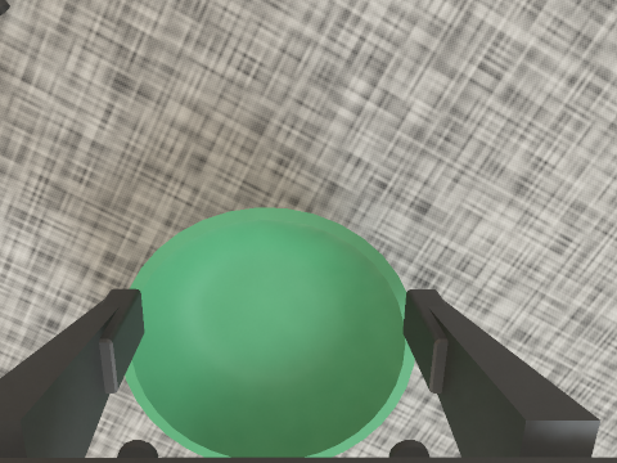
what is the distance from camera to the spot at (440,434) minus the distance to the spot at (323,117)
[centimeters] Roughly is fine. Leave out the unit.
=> 4
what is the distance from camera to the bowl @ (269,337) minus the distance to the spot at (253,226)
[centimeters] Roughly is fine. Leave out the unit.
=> 2
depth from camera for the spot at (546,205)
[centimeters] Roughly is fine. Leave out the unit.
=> 15
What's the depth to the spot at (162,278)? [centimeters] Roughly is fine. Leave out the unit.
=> 13
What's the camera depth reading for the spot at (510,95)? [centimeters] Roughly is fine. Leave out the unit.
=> 14
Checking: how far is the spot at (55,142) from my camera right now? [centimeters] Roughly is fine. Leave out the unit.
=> 14
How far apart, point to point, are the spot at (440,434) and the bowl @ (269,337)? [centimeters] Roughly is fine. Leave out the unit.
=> 7
